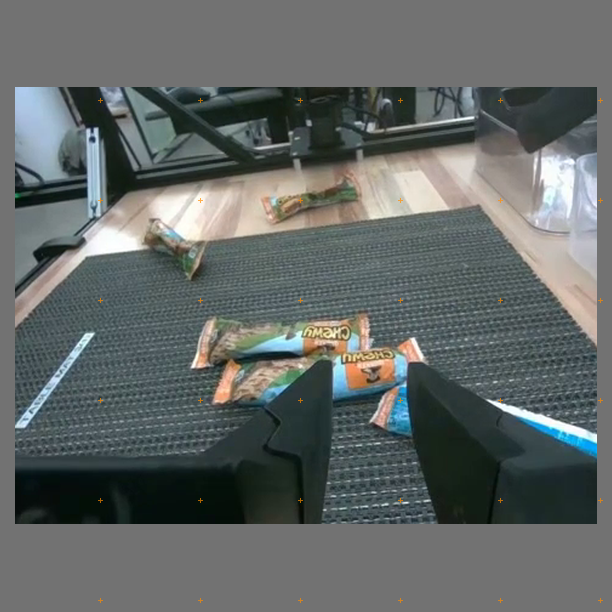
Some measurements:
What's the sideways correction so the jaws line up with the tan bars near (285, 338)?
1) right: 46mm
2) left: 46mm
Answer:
2)
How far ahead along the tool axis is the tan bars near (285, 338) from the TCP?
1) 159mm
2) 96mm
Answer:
1)
